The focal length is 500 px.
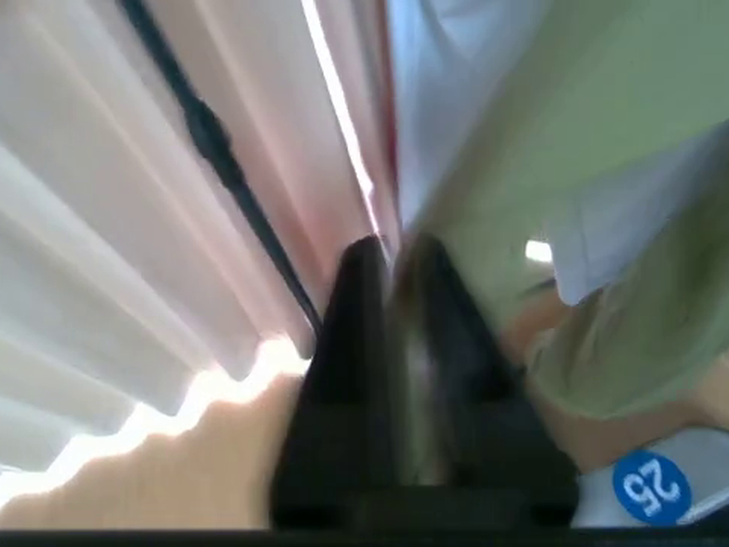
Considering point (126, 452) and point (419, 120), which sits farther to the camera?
point (126, 452)

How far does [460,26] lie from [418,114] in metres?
0.150

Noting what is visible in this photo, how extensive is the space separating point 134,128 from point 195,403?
0.798 meters

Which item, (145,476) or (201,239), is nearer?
(201,239)

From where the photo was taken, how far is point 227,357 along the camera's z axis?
1.107m

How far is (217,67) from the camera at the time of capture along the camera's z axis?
657 mm

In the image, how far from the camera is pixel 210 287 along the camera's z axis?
3.163ft

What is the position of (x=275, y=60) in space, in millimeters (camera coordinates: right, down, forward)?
(-115, -276, 643)

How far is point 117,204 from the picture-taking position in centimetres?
71.4

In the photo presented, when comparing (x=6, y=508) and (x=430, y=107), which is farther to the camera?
(x=6, y=508)

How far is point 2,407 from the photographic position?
3.126ft

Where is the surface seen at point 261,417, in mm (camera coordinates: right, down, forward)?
(-251, 351, 1219)

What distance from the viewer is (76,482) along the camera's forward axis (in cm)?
121.9

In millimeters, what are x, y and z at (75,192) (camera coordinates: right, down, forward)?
(-381, -107, 649)

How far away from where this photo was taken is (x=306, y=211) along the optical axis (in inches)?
36.22

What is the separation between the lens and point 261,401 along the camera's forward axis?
1242 mm

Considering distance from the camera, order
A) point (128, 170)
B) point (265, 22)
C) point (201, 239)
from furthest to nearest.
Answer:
point (201, 239) > point (128, 170) > point (265, 22)

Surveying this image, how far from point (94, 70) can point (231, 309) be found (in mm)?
560

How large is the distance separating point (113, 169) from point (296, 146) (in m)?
0.265

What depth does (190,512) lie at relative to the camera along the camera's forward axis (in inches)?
44.58

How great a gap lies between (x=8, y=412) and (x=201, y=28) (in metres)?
0.848

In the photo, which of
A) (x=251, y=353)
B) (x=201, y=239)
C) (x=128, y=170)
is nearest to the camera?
(x=128, y=170)

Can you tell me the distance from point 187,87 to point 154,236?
420 mm
